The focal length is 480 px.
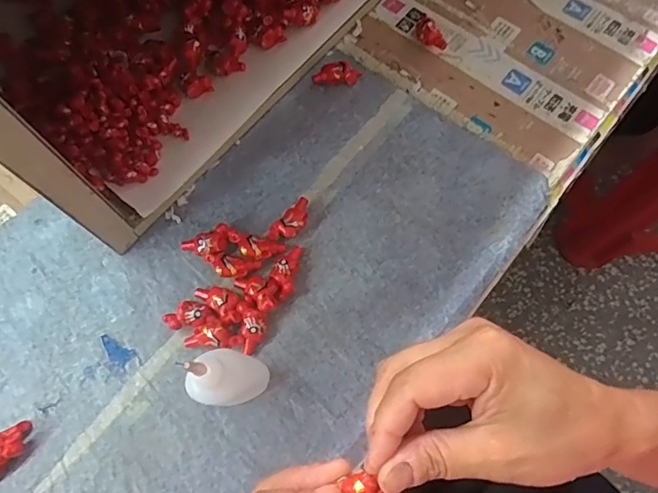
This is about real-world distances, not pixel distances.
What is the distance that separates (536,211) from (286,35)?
240mm

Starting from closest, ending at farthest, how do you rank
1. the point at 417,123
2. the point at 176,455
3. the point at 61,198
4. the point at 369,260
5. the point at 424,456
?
the point at 424,456, the point at 61,198, the point at 176,455, the point at 369,260, the point at 417,123

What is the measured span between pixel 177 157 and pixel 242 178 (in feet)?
0.160

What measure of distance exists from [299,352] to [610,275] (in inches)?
38.57

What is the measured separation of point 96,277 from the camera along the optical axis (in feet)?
1.121

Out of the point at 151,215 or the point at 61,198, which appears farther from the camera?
the point at 151,215

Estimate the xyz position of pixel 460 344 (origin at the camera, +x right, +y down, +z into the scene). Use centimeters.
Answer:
(6.0, 4.5, 22.1)

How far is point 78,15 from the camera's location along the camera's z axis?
0.399 meters

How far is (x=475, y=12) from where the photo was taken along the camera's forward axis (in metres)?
0.418

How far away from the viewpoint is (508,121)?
381 mm

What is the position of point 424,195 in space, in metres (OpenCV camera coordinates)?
(0.072, -0.038, 0.361)

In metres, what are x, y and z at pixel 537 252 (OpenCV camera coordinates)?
(0.471, 0.015, 1.089)

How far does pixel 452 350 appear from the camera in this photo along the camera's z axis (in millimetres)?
221

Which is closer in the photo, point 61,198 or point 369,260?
point 61,198

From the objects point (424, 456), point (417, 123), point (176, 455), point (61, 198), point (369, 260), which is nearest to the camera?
point (424, 456)

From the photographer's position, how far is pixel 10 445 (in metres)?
0.293

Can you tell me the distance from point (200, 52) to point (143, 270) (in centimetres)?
17.8

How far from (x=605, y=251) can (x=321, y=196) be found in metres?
0.886

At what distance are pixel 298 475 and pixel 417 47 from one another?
340mm

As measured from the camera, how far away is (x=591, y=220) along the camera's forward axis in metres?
0.986

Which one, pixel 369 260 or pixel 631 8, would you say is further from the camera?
pixel 631 8

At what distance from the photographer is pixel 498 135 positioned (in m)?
0.377

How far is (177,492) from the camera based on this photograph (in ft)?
0.966
